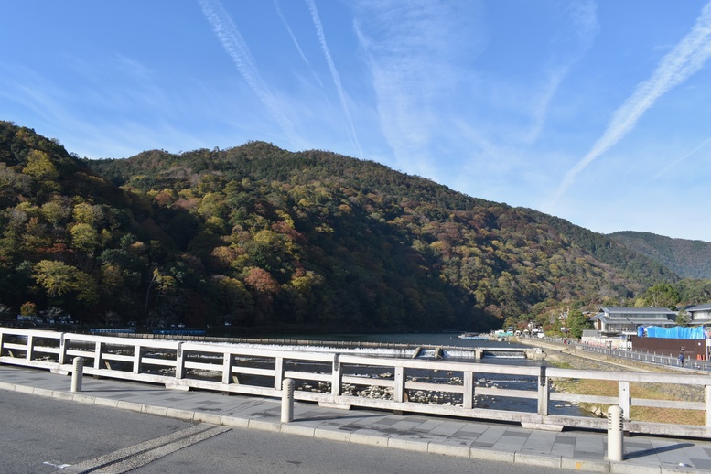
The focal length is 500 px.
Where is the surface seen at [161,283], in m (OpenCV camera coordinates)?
(-26.79, 6.38, 68.38)

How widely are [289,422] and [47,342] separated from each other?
42369 mm

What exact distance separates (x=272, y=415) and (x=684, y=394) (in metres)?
25.3

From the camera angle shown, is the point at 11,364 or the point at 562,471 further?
the point at 11,364

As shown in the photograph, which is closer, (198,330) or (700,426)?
(700,426)

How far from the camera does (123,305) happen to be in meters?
65.1

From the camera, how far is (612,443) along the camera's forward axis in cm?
733

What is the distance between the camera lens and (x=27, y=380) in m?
14.2

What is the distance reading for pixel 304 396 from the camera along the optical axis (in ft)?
38.1

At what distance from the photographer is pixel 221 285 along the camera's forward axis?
77312 mm

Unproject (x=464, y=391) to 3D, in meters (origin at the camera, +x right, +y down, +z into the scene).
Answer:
(2.25, 3.18, 10.22)

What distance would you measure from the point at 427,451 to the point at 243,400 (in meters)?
5.43

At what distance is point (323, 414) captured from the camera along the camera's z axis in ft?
34.0

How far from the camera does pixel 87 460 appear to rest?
710 centimetres

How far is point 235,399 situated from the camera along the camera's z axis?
39.3ft

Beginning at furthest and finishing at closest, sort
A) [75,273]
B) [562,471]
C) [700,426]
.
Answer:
[75,273], [700,426], [562,471]

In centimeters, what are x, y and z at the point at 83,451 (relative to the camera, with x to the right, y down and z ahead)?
(-416, 329, 758)

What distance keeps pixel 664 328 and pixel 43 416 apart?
2520 inches

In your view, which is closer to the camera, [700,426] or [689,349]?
[700,426]

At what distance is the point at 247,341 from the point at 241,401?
39.6 m

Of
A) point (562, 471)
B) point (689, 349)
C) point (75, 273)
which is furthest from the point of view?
point (75, 273)

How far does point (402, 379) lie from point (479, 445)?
8.97 feet

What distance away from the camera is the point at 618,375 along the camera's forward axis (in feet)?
29.7
